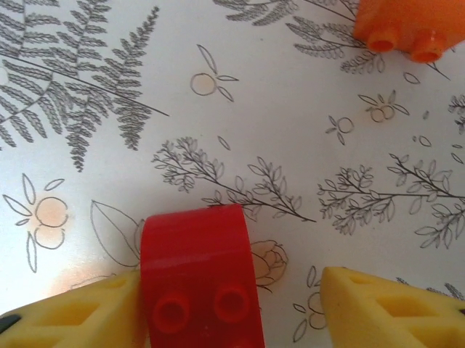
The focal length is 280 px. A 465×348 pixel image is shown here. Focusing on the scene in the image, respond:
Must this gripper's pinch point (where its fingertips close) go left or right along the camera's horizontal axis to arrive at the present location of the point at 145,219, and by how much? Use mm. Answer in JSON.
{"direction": "left", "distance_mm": 32}

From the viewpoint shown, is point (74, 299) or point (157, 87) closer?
point (74, 299)

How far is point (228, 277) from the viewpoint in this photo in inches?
2.97

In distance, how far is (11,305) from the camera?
93 mm

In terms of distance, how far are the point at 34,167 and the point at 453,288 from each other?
0.155 meters

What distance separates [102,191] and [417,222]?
0.113m

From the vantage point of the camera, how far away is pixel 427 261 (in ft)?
0.339

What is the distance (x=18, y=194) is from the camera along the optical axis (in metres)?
0.093

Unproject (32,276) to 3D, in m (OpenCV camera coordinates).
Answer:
(-0.067, 0.034, 0.094)

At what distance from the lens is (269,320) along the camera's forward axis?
0.099 meters

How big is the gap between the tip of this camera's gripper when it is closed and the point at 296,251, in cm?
2.3

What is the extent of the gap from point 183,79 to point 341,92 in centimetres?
5.6

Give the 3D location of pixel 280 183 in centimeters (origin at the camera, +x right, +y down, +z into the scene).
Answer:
(1.6, 0.3, 9.9)

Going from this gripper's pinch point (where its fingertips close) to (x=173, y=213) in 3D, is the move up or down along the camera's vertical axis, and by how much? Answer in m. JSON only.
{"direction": "up", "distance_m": 0.023}

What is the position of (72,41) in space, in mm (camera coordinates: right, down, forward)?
(-55, -45, 95)

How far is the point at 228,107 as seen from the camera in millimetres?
98

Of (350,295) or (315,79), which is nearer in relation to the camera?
(350,295)

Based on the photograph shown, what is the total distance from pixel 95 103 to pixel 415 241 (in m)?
0.124

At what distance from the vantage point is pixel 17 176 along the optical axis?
0.093 metres

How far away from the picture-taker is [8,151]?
0.093 metres

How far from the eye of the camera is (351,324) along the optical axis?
7.2 centimetres

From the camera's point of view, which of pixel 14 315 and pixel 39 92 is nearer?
pixel 14 315

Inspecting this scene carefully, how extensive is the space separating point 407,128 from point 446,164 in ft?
0.067

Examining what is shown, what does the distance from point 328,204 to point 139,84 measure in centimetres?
7.8

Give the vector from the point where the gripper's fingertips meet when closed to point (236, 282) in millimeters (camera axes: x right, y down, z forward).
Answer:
(-1, -7, -18)
